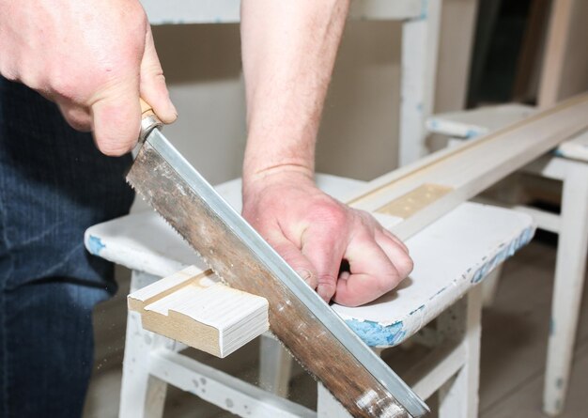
Q1. What's the biggest dimension of the cut wood piece near 201,311? Reply in plain English.
A1. It's about 3.4 inches long.

Q2. Ranking the stool leg near 470,371 and the cut wood piece near 201,311 by distance from the camera, which comes out farther? Reply in plain English.
A2. The stool leg, I'd say.

